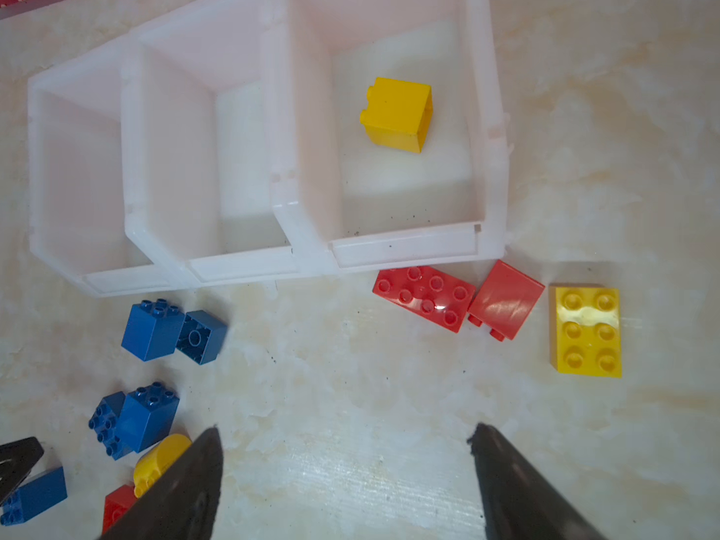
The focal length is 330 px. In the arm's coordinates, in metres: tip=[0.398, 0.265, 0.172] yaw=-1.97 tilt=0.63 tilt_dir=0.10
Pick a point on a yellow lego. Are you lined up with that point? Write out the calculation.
Yellow lego: at (584, 308)
Where the gripper would land if lowered vertically: (416, 353)
Error right in the image ~ 0.102 m
Error up in the image ~ 0.034 m
Image right, in the arm's axes = (cos(yaw), sin(yaw)) = (cos(-1.97), sin(-1.97)) = (-0.389, -0.921)
Image up, in the arm's axes = (-sin(yaw), cos(yaw)) = (0.921, -0.389)
Move = error right * image right + error up * image up = 0.102 * (-0.389, -0.921) + 0.034 * (0.921, -0.389) = (-0.008, -0.107) m
New position = tip + move = (0.398, 0.265) + (-0.008, -0.107) = (0.390, 0.158) m
Distance to move = sqrt((-0.008)**2 + (-0.107)**2) = 0.107 m
Lined up (within 0.02 m)? 0.107 >= 0.02, so no
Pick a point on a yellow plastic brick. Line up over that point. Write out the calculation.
Yellow plastic brick: at (160, 457)
Where the gripper would land if lowered vertically: (416, 353)
Error right in the image ~ -0.210 m
Error up in the image ~ -0.090 m
Image right, in the arm's axes = (cos(yaw), sin(yaw)) = (cos(-1.97), sin(-1.97)) = (-0.389, -0.921)
Image up, in the arm's axes = (-sin(yaw), cos(yaw)) = (0.921, -0.389)
Move = error right * image right + error up * image up = -0.210 * (-0.389, -0.921) + (-0.090) * (0.921, -0.389) = (-0.001, 0.228) m
New position = tip + move = (0.398, 0.265) + (-0.001, 0.228) = (0.397, 0.493) m
Distance to move = sqrt((-0.001)**2 + 0.228**2) = 0.228 m
Lined up already (within 0.02 m)? 0.228 >= 0.02, so no
